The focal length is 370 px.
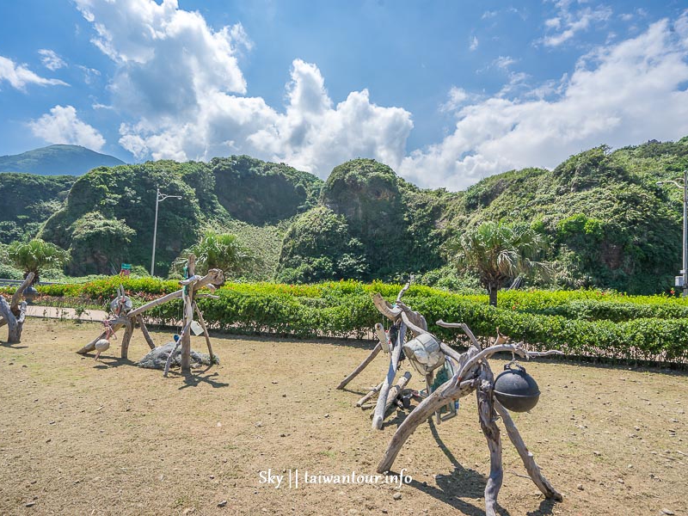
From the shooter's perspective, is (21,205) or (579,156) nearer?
(579,156)

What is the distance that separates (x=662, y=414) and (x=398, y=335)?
14.3 ft

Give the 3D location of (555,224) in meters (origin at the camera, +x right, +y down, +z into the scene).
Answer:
(15.96, -2.51, 28.54)

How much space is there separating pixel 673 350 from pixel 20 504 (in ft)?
37.1

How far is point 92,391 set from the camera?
588 cm

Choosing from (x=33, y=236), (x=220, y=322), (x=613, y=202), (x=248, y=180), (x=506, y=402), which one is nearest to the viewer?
(x=506, y=402)

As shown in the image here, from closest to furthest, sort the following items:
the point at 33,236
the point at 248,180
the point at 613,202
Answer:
1. the point at 613,202
2. the point at 33,236
3. the point at 248,180

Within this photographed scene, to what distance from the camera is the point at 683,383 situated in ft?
24.8

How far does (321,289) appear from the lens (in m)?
15.9

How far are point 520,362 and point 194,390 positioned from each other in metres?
7.56

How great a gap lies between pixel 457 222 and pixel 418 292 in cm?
2941

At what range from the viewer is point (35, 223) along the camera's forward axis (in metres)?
60.4

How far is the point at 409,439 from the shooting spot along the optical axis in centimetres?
467

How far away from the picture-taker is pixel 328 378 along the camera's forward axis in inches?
280

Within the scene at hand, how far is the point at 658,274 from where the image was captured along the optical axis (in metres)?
26.1

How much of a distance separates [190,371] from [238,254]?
16506mm

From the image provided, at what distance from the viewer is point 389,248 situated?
1871 inches

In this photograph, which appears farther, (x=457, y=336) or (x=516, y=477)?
(x=457, y=336)

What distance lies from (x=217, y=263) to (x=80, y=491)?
20203mm

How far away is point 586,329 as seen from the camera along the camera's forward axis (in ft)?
29.4

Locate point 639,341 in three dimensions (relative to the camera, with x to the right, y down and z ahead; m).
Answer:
(6.62, 1.88, 8.50)

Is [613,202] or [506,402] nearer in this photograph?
[506,402]

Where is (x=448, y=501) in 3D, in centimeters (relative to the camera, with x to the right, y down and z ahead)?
(94, 220, 337)
